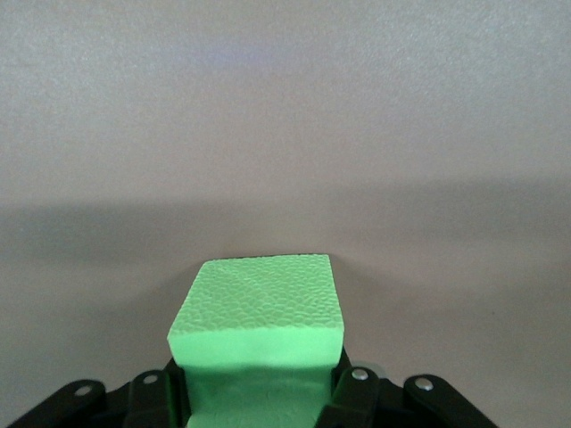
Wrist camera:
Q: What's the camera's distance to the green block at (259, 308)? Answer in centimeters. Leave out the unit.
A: 12.3
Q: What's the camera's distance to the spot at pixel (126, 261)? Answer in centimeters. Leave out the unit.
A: 17.6
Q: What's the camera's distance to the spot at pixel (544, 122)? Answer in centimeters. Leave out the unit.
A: 15.9
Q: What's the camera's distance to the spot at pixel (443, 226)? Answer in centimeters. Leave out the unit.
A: 17.1
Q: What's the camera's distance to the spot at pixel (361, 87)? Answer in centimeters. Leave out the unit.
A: 15.6
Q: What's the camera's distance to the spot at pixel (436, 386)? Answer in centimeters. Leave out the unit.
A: 10.4
